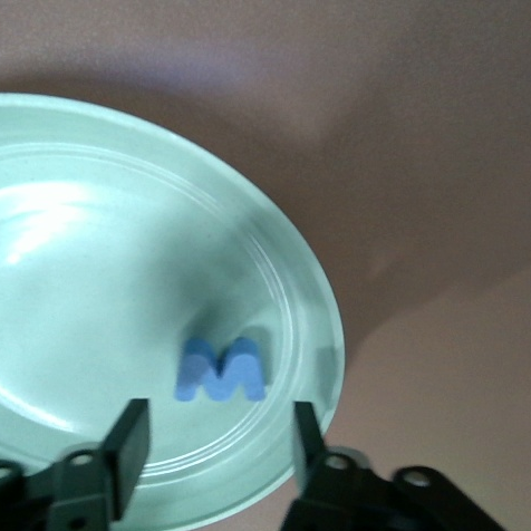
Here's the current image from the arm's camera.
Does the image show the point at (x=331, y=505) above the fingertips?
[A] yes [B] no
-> B
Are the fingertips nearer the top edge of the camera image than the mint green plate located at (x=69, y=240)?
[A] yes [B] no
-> B
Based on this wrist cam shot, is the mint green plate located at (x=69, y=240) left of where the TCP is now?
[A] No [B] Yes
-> B
